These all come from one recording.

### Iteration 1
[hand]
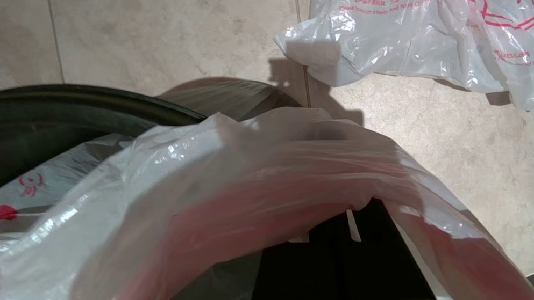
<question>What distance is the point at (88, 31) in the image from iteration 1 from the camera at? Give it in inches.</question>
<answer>approximately 17.1 inches</answer>

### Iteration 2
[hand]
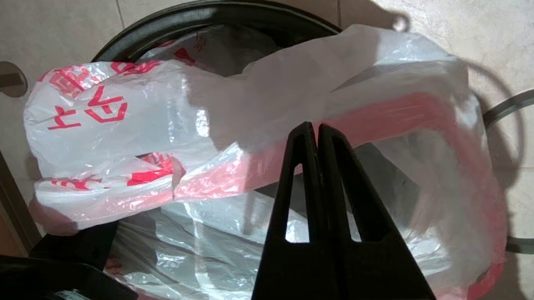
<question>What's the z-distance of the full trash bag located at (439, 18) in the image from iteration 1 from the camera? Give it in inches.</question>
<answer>approximately 11.5 inches</answer>

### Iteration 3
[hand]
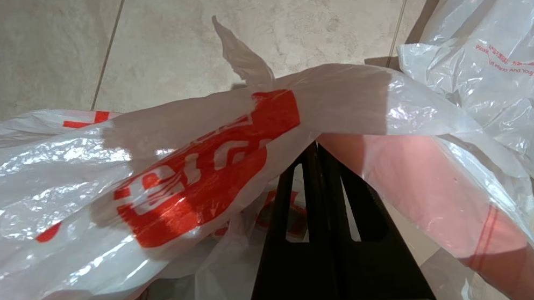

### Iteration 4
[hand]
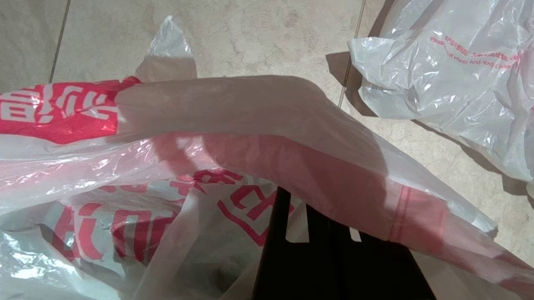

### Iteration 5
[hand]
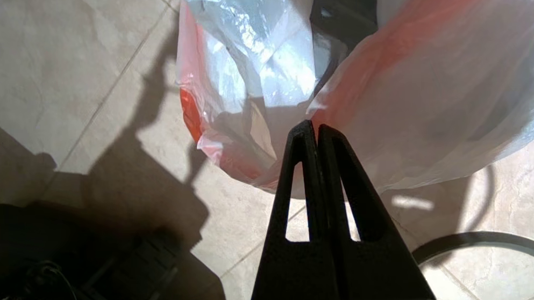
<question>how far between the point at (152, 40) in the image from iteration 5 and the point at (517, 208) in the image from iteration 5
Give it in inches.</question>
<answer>approximately 19.5 inches</answer>
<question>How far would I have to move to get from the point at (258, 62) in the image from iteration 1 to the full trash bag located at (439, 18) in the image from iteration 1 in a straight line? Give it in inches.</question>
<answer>approximately 7.8 inches</answer>
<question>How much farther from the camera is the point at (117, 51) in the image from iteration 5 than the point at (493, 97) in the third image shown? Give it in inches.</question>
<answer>6.9 inches</answer>
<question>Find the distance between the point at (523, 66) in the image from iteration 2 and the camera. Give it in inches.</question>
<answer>approximately 16.2 inches</answer>
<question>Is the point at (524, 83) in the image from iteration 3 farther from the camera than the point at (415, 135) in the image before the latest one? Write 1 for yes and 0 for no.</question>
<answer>0</answer>
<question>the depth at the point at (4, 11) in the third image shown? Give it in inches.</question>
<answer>approximately 15.5 inches</answer>
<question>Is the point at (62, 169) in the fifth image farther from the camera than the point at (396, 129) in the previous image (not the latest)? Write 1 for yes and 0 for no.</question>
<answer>1</answer>
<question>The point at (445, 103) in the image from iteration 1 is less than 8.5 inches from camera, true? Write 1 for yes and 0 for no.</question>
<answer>0</answer>
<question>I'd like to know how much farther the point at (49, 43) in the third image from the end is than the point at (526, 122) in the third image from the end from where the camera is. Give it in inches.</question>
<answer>approximately 3.2 inches</answer>
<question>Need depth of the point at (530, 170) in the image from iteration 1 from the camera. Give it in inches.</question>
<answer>approximately 14.5 inches</answer>
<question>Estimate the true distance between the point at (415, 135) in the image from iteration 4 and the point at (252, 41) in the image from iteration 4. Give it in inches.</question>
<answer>approximately 7.9 inches</answer>
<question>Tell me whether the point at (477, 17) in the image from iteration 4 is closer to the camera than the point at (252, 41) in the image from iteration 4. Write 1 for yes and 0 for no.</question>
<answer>1</answer>
